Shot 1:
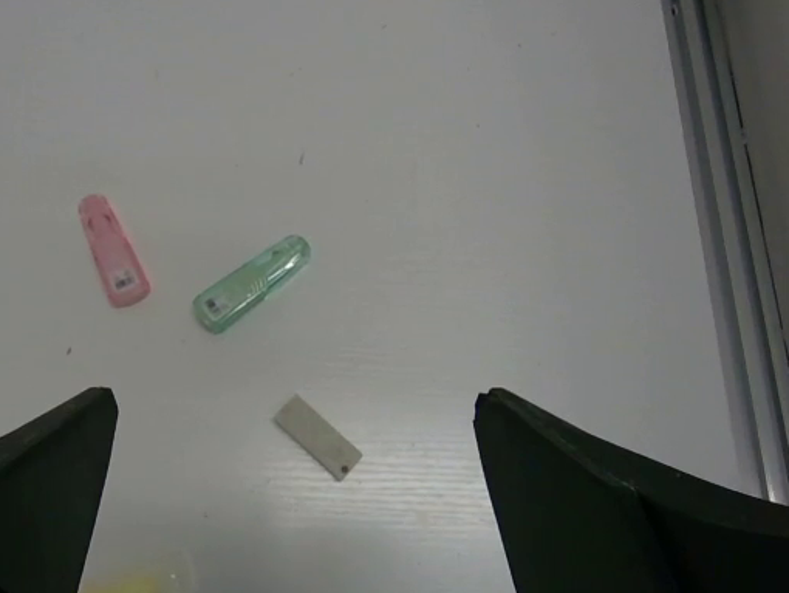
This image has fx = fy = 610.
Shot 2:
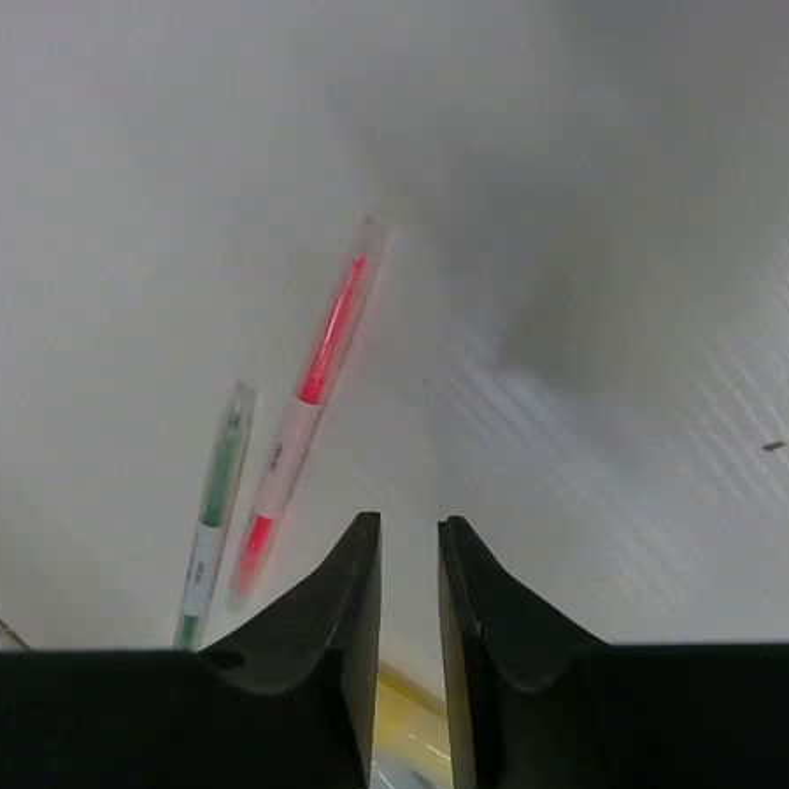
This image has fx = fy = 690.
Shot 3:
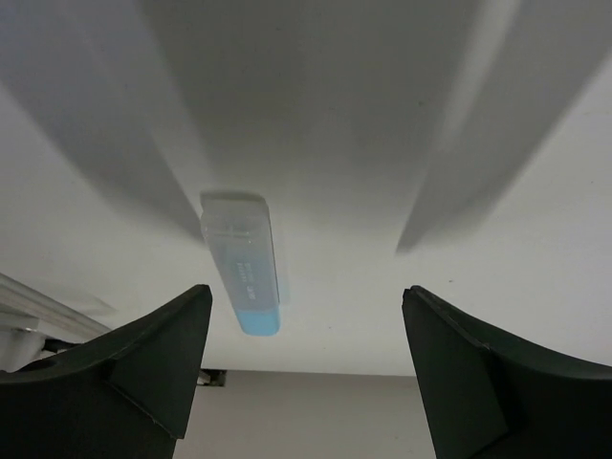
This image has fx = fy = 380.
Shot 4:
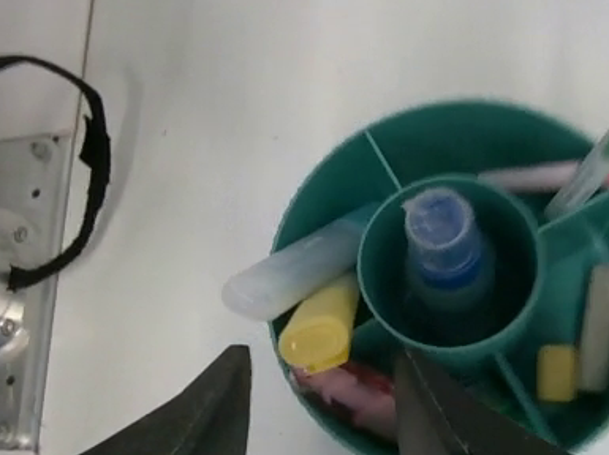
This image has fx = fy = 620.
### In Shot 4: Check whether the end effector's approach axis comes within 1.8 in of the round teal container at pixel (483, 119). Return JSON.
{"value": false}

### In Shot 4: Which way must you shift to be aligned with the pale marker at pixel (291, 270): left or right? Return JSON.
{"value": "left"}

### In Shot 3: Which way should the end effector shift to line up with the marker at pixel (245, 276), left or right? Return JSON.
{"value": "left"}

